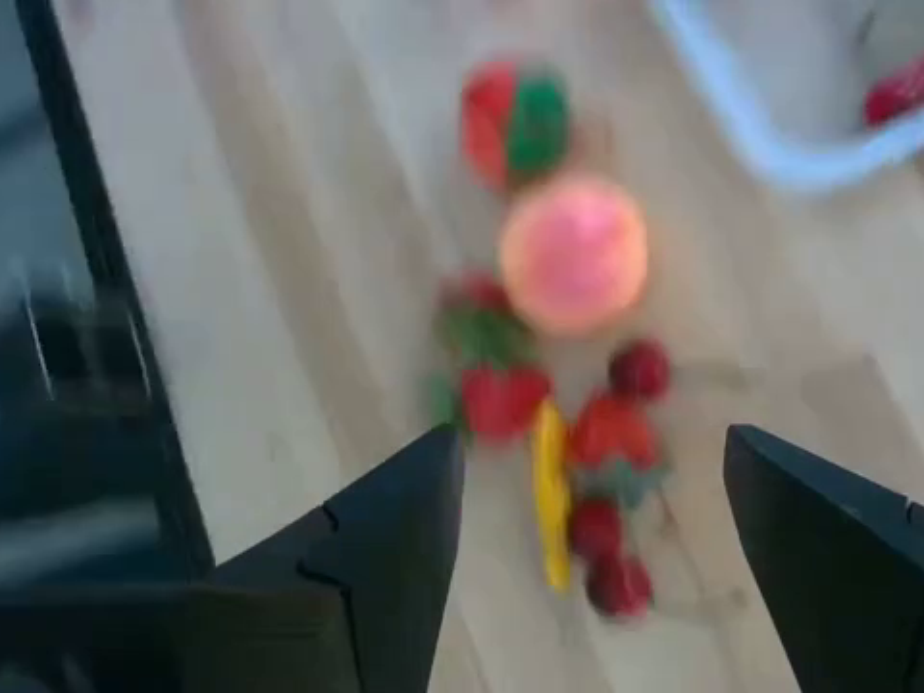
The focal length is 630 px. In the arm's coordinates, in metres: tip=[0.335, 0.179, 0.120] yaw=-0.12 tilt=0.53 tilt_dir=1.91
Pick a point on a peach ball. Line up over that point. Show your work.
Peach ball: pixel (574, 251)
Going straight down, the gripper lands at: (670, 432)
Error right in the image: about -0.025 m
Error up in the image: about 0.058 m
Image right, in the arm's axes = (cos(yaw), sin(yaw)) = (cos(-0.12), sin(-0.12)) = (0.993, -0.120)
Image up, in the arm's axes = (-sin(yaw), cos(yaw)) = (0.120, 0.993)
Move = error right * image right + error up * image up = -0.025 * (0.993, -0.120) + 0.058 * (0.120, 0.993) = (-0.018, 0.061) m
Goal = tip + move = (0.335, 0.179) + (-0.018, 0.061) = (0.317, 0.240) m
Length of the move = sqrt((-0.018)^2 + 0.061^2) = 0.064 m
Already lined up (within 0.02 m)? 0.064 >= 0.02, so no
